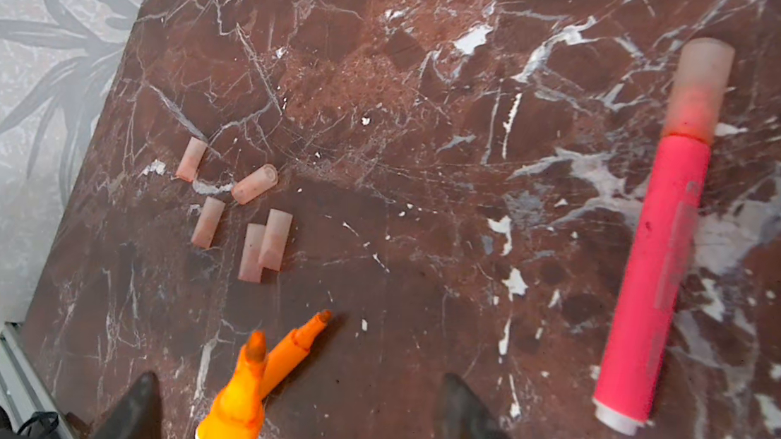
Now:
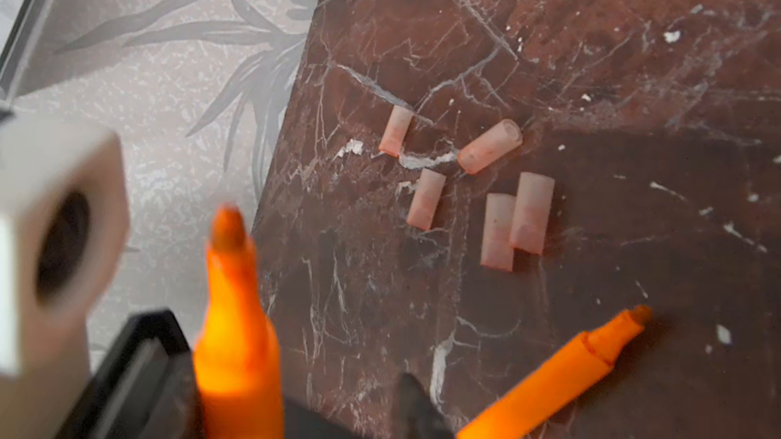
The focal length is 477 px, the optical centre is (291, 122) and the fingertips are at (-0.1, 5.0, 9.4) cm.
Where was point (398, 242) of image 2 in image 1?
[185, 257]
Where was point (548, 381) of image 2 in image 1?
[270, 366]
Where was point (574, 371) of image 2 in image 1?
[286, 358]
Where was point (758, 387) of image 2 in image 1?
[374, 356]
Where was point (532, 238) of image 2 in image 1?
[273, 259]
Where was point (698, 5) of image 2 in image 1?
[380, 103]
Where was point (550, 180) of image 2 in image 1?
[289, 216]
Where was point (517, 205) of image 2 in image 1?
[266, 233]
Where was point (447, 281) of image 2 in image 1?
[217, 291]
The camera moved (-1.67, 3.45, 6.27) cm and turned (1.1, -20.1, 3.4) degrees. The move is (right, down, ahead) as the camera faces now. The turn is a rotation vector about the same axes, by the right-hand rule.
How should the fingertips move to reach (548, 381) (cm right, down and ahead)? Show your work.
Match in image 1: (270, 366)
Lens distortion: small
With the camera's turn undone = (270, 366) rotated by (-1.1, 20.1, -3.4) degrees = (459, 387)
Shift in x = 459 - 548 = -89 px
Pixels from centre = 459 - 291 = 168 px
Depth = (focal length × move right - pixels from centre × move ahead) / shift = (477 × (-1.67) - 168 × 6.27) / (-89) = (-796.59 - 1053.36) / (-89) = -1849.95 / (-89) = 20.8 cm
Right of the camera ≈ 11.2 cm
Down from the camera ≈ 10.6 cm
From the fingertips = (right, down, depth) - fingertips = (11.2, 10.6, 20.8) - (-0.1, 5.0, 9.4) = (11.3, 5.6, 11.4) cm
Would closing now pinch that exact spot? no
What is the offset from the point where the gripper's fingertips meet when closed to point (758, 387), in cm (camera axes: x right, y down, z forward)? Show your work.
Match in image 1: (374, 356)
Lens distortion: small
With the camera's turn undone = (374, 356) rotated by (-1.1, 20.1, -3.4) degrees = (585, 391)
Shift in x = 585 - 758 = -173 px
Pixels from centre = 585 - 291 = 294 px
Depth = (focal length × move right - pixels from centre × move ahead) / shift = (477 × (-1.67) - 294 × 6.27) / (-173) = (-796.59 - 1843.38) / (-173) = -2639.97 / (-173) = 15.3 cm
Right of the camera ≈ 15.0 cm
Down from the camera ≈ 8.0 cm
From the fingertips = (right, down, depth) - fingertips = (15.0, 8.0, 15.3) - (-0.1, 5.0, 9.4) = (15.1, 3.0, 5.9) cm
Would closing now pinch that exact spot? no
